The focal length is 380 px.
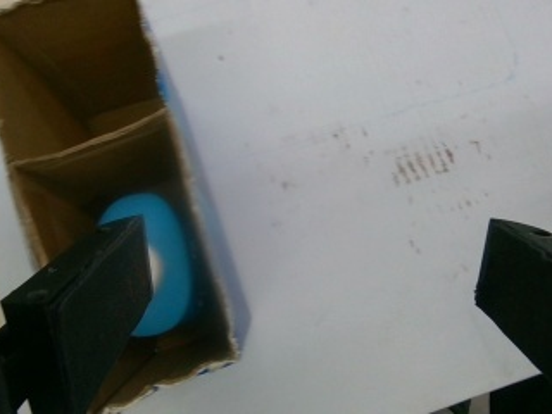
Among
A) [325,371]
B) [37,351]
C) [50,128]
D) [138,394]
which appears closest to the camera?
[37,351]

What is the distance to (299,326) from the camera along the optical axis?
0.371 m

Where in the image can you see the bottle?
(157, 259)

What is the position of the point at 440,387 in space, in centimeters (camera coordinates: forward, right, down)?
(37.0, 16.4, 17.9)

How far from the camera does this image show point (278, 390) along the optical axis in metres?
0.362

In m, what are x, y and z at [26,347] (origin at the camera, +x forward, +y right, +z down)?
(0.061, -0.041, 0.023)

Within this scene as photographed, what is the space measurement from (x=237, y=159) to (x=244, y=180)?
23mm

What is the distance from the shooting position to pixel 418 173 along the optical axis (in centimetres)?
39.8

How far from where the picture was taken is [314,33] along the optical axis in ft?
1.358

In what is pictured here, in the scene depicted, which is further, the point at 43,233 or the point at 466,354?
the point at 466,354

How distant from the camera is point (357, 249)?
1.259 ft

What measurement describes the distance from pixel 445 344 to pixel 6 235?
458 mm

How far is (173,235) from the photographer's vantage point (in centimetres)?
22.8

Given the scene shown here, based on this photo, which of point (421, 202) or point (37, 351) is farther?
point (421, 202)

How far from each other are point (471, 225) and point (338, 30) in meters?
0.256

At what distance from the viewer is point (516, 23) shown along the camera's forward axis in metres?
0.428

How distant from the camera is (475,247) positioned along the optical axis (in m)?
0.390

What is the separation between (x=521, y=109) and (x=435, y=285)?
0.221m
